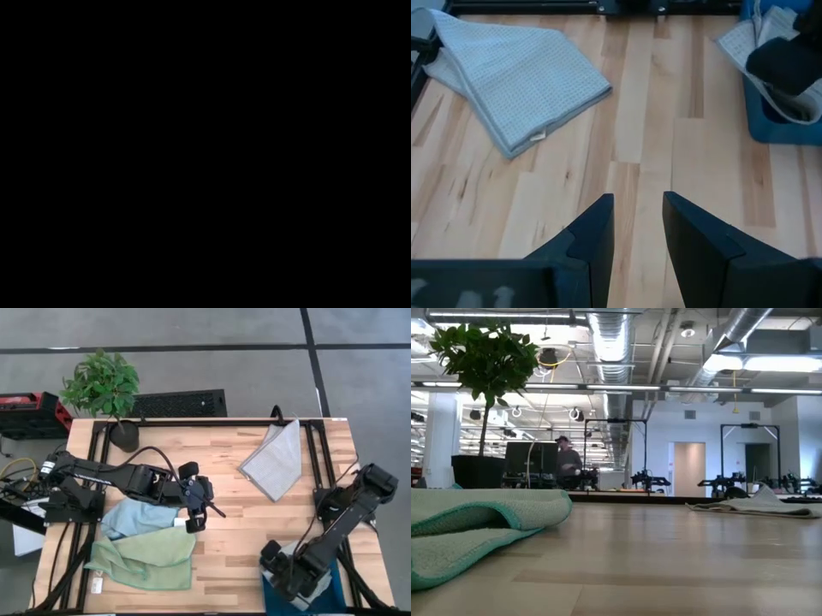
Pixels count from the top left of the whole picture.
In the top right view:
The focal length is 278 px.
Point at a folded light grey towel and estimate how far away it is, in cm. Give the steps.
Position in the image: (519, 81)
Edges: (467, 99), (541, 28)
Apparent size = sqrt((541 - 467)^2 + (99 - 28)^2) = 103 px
Actual size ≈ 18.5 cm
Distance from the camera = focal length * actual size / apparent size = 278 * 18.5 / 103 = 49.9 cm
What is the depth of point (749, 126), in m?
0.396
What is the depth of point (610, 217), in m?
0.084
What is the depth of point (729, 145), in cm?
39.5
